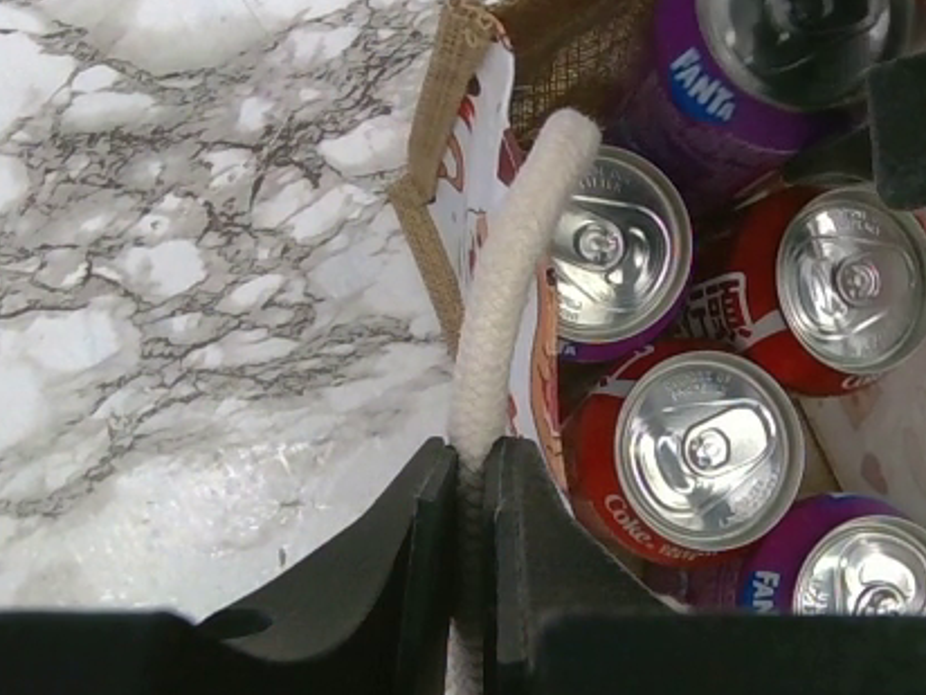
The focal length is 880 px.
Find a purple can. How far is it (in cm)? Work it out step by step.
Position in the image: (623, 230)
Edges: (621, 149), (621, 354)
Apparent span = 354 - 149 = 205 px
Real span: about 5.7 cm
Depth = focal length * real span / apparent span = 880 * 5.7 / 205 = 24.5 cm
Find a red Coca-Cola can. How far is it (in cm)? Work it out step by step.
Position in the image: (821, 280)
Edges: (718, 234), (923, 338)
Apparent span = sqrt((923 - 718)^2 + (338 - 234)^2) = 230 px
Real span: about 6.6 cm
Depth = focal length * real span / apparent span = 880 * 6.6 / 230 = 25.3 cm
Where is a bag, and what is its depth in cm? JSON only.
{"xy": [558, 46], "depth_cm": 22.4}
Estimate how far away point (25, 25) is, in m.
0.340
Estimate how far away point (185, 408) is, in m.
0.328
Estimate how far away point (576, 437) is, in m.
0.248
